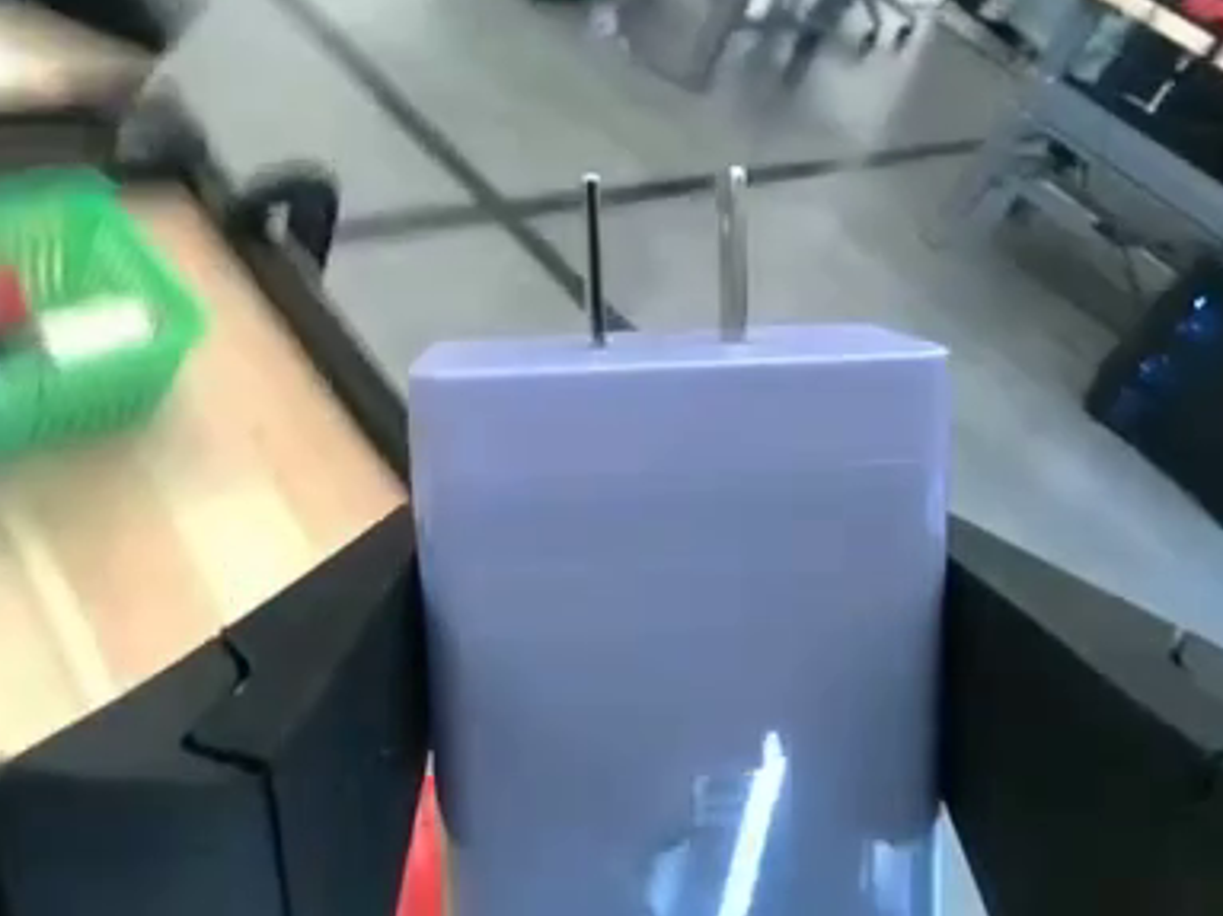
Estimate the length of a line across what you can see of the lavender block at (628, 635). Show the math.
True span ≈ 4.3 cm
Edges: (429, 635), (940, 635)
Span in pixels = 940 − 429 = 511 px
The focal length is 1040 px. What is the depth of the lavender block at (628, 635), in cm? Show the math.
Depth = focal length × true span ÷ span in pixels = 1040 × 4.3 ÷ 511 = 8.8 cm
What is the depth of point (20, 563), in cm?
38.5
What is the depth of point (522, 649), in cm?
8.7
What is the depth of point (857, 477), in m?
0.09
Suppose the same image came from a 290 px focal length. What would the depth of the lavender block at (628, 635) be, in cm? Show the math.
Depth = focal length × true span ÷ span in pixels = 290 × 4.3 ÷ 511 = 2.4 cm
